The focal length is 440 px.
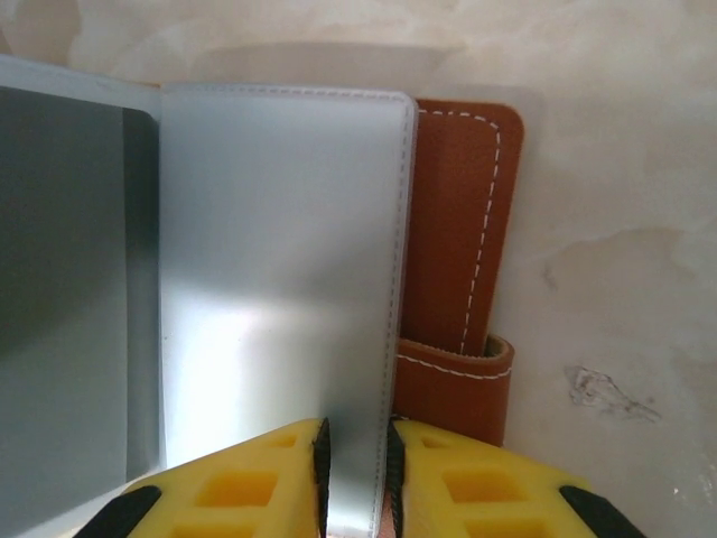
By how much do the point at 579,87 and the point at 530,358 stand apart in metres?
0.049

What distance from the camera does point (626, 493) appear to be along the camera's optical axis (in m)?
0.080

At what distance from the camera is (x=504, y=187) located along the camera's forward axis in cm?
7.3

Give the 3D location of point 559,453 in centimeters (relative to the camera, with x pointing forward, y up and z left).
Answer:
(8.4, -3.4, -3.9)

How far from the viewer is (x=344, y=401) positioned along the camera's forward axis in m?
0.084

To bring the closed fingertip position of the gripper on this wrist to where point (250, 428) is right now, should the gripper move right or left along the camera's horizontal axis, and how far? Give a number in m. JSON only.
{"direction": "left", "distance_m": 0.024}

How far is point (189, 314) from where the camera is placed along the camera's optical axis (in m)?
0.091

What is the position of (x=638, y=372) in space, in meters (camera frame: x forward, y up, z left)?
(0.077, -0.017, -0.049)

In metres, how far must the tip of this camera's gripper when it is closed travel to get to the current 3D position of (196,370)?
0.038

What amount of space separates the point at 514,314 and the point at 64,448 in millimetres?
90

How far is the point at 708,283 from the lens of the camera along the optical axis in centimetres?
7.1

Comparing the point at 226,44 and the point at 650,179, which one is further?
the point at 226,44

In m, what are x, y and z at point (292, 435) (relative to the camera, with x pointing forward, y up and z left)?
(0.081, -0.030, 0.012)

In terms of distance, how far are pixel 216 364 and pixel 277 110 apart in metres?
0.052

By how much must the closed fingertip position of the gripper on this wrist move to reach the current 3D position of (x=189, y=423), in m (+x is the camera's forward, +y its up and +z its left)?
(0.005, 0.002, 0.038)

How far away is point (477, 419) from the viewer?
0.258ft

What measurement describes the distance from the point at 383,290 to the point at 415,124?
0.028 meters

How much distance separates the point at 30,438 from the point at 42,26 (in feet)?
0.348

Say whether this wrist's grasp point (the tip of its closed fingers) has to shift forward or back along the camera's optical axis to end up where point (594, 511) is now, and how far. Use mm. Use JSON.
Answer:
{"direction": "back", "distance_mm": 36}

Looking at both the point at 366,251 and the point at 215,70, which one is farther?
the point at 215,70

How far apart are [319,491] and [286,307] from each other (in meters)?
0.035

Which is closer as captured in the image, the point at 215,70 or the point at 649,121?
the point at 649,121

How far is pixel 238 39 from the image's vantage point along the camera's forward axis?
0.096m

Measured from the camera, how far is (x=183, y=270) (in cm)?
9.0

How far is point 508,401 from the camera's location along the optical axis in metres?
0.081
